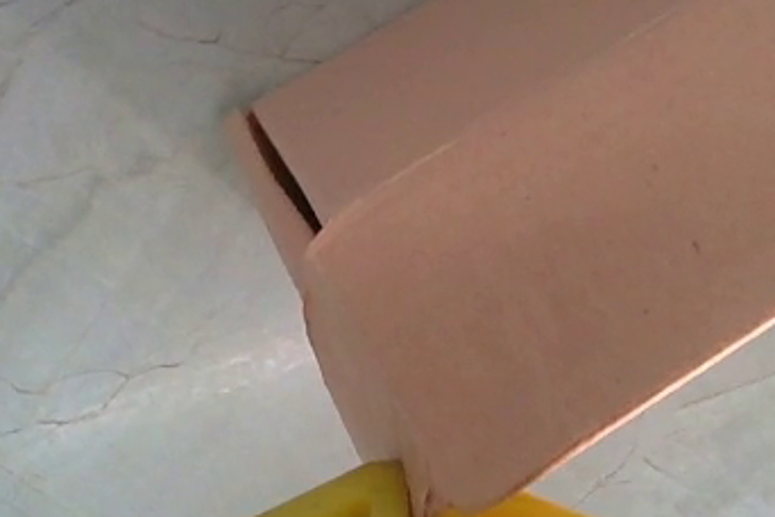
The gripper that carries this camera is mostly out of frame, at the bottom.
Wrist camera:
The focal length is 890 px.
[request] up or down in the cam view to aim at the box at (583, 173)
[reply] up
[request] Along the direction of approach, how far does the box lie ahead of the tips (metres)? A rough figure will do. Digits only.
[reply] 0.02
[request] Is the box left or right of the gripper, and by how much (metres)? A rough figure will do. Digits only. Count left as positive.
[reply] -0.02
